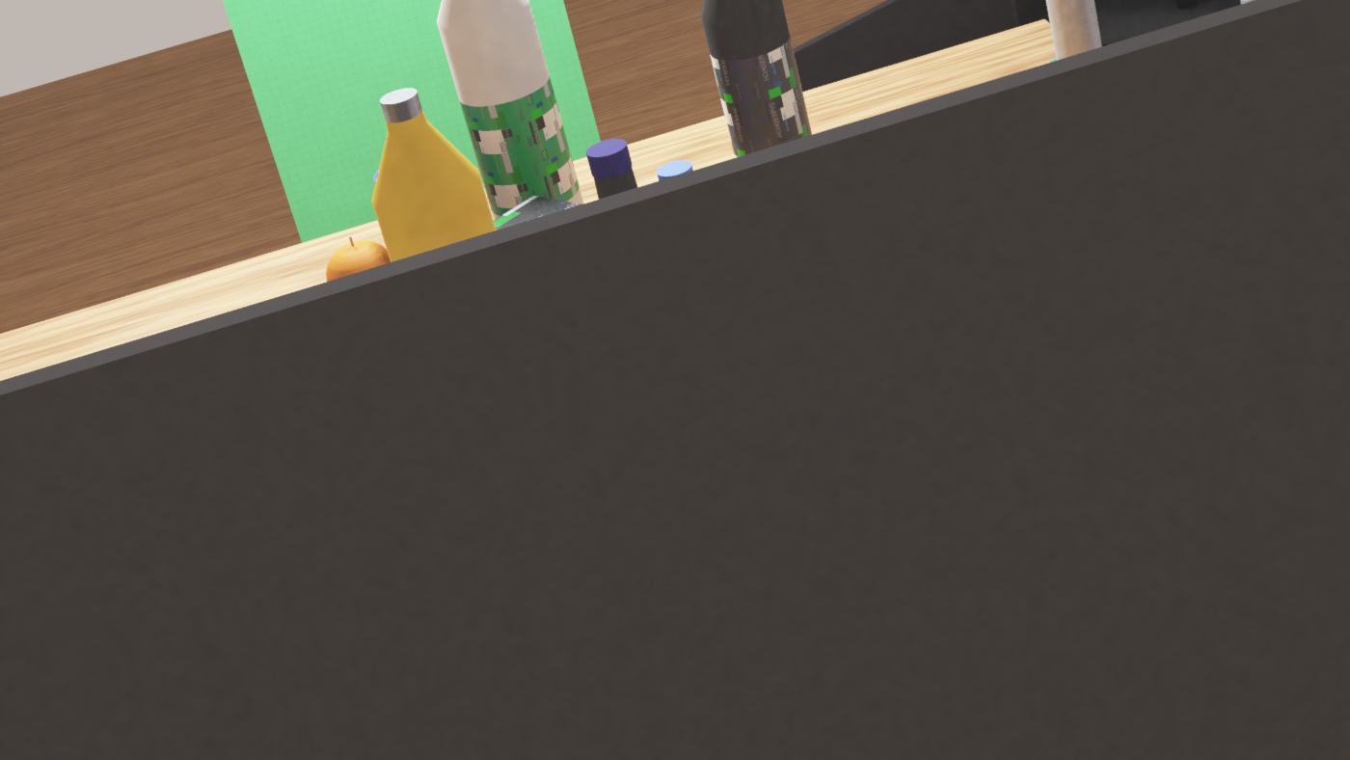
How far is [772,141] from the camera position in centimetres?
242.5

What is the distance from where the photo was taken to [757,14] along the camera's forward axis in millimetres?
2372

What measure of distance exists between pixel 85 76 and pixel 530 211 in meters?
4.306

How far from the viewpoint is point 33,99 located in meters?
6.372

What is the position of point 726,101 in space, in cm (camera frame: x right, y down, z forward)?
(4.8, -25.8, 242.5)

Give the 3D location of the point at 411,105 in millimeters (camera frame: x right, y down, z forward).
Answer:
(-204, -212, 2020)

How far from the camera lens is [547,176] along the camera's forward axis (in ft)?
8.066

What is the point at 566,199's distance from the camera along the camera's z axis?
2.479 meters

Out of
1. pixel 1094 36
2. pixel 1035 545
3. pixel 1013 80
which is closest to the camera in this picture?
pixel 1013 80

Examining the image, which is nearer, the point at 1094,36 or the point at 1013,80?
the point at 1013,80

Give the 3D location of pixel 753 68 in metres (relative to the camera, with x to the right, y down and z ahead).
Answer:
(0.072, -0.285, 2.392)

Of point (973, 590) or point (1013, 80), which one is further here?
point (973, 590)

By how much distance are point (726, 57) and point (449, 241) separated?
45.9 centimetres

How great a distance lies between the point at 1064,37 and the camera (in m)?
2.467

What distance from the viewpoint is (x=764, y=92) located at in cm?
240.3

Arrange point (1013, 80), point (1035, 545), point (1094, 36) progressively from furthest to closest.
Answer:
point (1094, 36)
point (1035, 545)
point (1013, 80)

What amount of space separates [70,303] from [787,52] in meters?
3.039

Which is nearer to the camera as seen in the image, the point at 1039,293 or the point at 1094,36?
the point at 1039,293

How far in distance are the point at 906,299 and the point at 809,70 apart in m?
1.935

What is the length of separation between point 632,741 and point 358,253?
93.3cm

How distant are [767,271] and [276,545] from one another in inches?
12.71

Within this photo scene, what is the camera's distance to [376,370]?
4.823ft

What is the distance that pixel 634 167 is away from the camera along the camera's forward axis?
2623 mm
